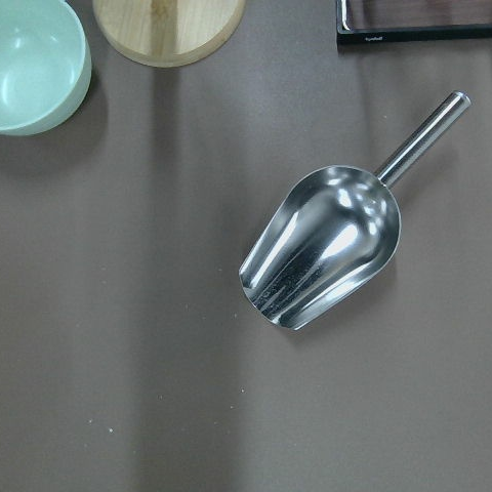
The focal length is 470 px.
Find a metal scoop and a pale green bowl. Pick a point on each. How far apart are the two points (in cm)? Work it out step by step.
Metal scoop: pixel (329, 238), depth ≈ 39.2 cm
Pale green bowl: pixel (17, 60), depth ≈ 44.7 cm
Difference across the image ≈ 33.3 cm
Depth difference = 44.7 - 39.2 = 5.5 cm
Total distance = √(difference across the image² + depth difference²) = √(33.3² + 5.5²) = 33.8 cm
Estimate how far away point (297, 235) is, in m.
0.395
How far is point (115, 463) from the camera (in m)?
0.400
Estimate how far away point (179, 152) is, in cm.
43.6
